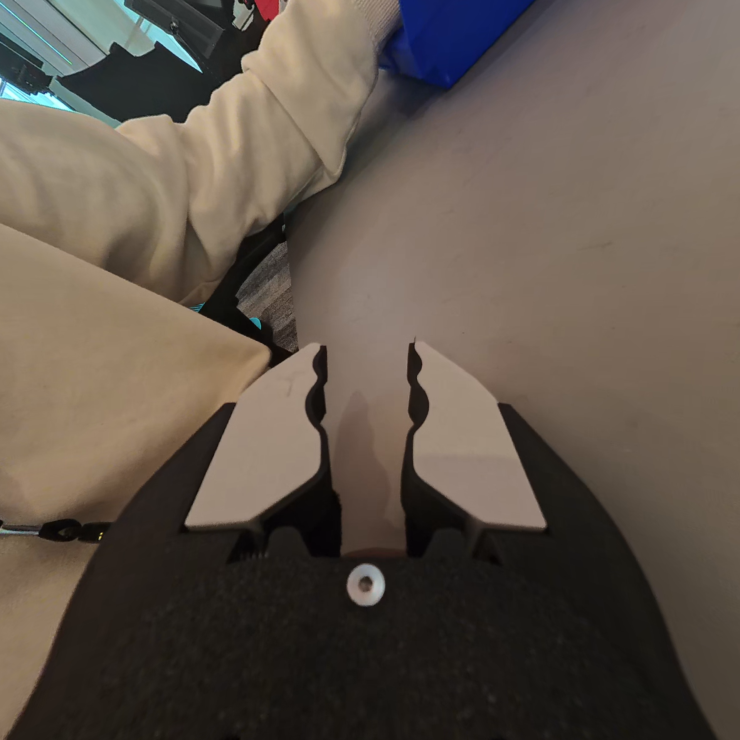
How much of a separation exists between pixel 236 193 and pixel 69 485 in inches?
11.15

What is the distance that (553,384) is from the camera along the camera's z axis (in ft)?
0.43

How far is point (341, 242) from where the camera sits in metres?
0.29

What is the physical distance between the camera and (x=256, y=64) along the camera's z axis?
28.0cm

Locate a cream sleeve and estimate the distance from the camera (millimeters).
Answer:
[240,140], 296 millimeters

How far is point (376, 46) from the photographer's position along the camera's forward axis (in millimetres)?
269

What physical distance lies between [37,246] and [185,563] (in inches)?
11.29

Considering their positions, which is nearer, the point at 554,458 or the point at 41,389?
the point at 554,458

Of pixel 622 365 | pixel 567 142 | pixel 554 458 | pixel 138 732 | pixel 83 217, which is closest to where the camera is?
pixel 138 732

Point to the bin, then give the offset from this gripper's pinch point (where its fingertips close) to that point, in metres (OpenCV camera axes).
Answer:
(444,44), offset (0.062, -0.259, 0.113)

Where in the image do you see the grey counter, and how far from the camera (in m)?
[560,260], 0.153 m

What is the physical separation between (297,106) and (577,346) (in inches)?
12.57

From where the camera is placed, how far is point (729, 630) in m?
0.08

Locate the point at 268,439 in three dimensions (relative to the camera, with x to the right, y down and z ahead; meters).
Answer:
(-0.026, 0.018, 0.080)

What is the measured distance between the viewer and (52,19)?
10.434ft

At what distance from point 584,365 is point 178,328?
288 millimetres

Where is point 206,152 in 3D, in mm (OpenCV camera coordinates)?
(-161, -214, 306)

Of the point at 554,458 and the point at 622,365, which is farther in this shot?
the point at 622,365

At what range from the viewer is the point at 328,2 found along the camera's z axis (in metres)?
0.25

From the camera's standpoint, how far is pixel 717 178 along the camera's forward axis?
0.13 m
